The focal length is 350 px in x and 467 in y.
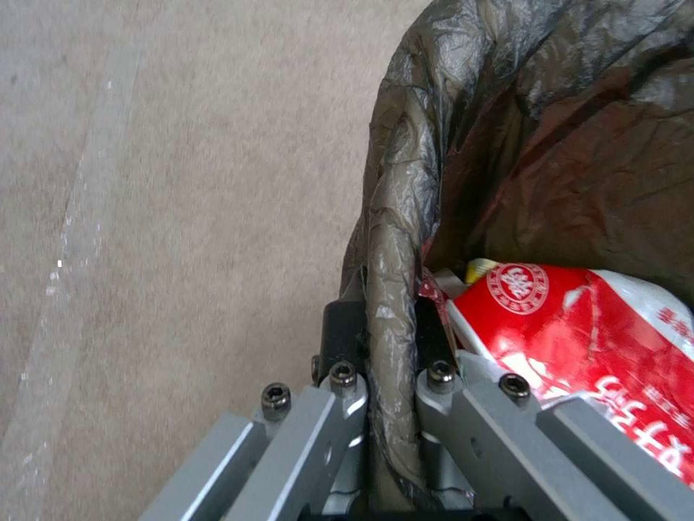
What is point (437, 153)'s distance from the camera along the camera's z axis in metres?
0.127

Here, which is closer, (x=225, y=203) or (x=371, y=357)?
(x=371, y=357)

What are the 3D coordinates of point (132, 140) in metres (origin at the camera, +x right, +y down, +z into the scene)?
(-0.275, -0.120, 0.453)

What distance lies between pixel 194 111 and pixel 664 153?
1.563 ft

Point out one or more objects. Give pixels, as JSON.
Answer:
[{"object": "red-and-white wrapper", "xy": [578, 326]}]

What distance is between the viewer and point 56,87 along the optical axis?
0.462 m

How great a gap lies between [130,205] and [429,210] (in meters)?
0.428

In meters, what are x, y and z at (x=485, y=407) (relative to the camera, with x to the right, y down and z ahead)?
(0.034, 0.026, 0.084)

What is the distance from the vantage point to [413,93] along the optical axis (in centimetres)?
12.7

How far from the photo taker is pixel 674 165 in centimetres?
17.5

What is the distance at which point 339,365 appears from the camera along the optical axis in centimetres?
10.6

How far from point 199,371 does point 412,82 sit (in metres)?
0.344

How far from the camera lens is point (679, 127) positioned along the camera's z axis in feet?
0.545

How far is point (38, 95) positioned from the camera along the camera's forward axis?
45.7cm

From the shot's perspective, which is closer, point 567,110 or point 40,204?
point 567,110

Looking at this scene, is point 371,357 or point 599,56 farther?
point 599,56

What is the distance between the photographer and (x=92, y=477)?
0.346 meters

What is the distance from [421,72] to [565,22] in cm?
7.7
